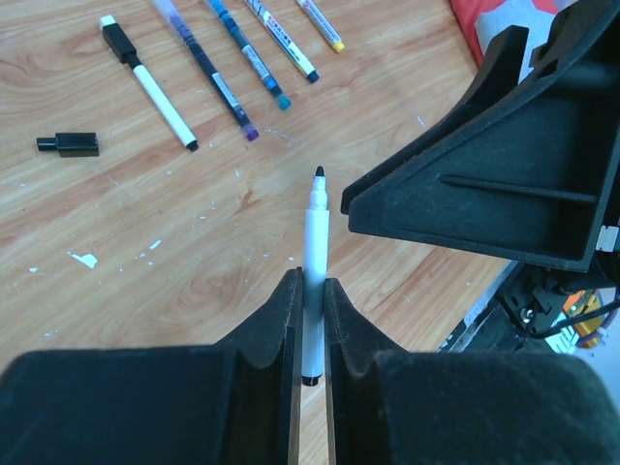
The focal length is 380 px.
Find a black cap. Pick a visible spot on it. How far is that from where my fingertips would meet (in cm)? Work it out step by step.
Where the fingertips would meet: pixel (314, 283), depth ≈ 14.9 cm
Black cap: pixel (72, 144), depth ≈ 24.0 cm
Forward = object depth - fingertip depth = 24.0 - 14.9 = 9.1 cm
Right of the fingertips ≈ -15.6 cm
Down from the fingertips ≈ -7.7 cm
Distance = √(forward² + right² + down²) = √(9.1² + (-15.6)² + (-7.7)²) = 19.6 cm
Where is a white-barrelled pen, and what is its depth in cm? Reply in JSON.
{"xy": [317, 213], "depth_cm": 13.9}
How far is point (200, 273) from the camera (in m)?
0.267
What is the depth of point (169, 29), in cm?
29.8
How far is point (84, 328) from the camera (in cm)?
23.0
